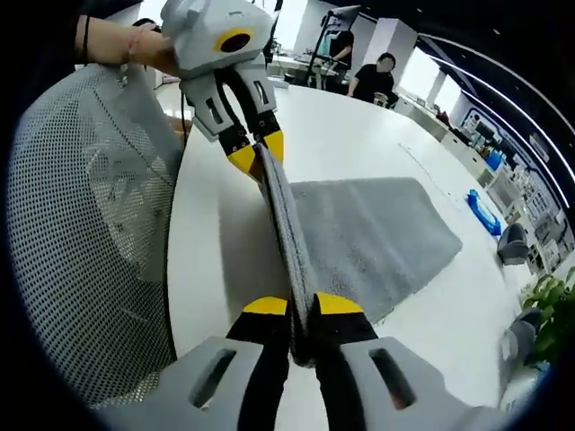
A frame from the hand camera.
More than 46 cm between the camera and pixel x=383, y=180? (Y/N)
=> N
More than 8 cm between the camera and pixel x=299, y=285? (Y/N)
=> Y
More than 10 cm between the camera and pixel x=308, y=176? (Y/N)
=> Y
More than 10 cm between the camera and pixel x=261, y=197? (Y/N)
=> Y
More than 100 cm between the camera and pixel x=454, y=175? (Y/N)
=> N
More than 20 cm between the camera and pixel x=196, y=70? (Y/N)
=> N
